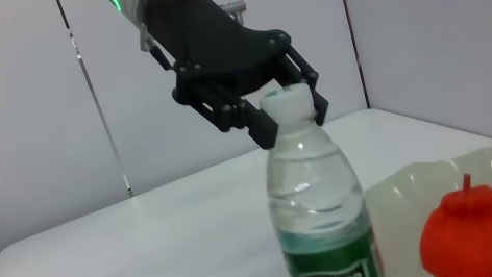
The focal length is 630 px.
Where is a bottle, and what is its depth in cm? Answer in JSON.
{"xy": [317, 197], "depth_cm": 39.6}
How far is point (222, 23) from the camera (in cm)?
44.5
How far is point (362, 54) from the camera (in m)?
1.002
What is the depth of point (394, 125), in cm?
92.0
